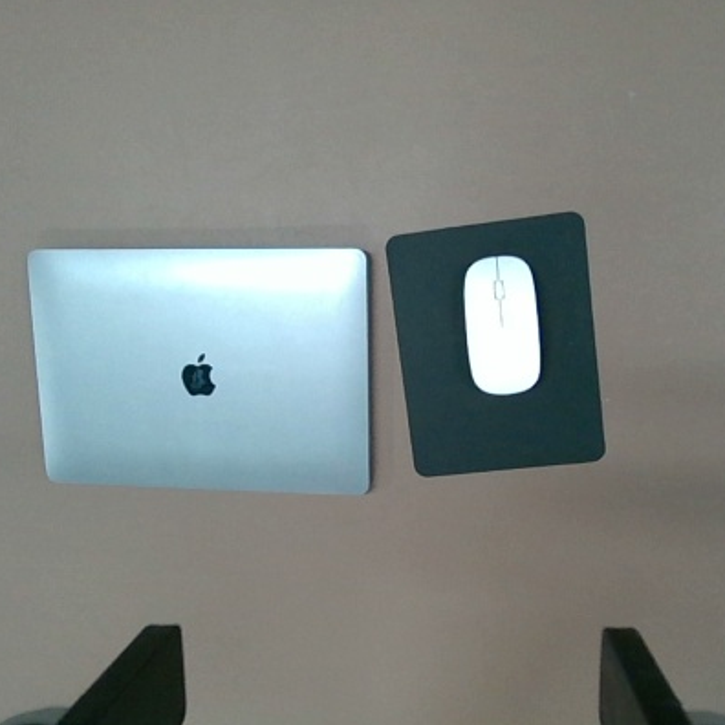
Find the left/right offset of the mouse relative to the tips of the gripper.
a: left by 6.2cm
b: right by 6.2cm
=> b
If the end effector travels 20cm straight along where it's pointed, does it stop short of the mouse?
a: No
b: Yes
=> b
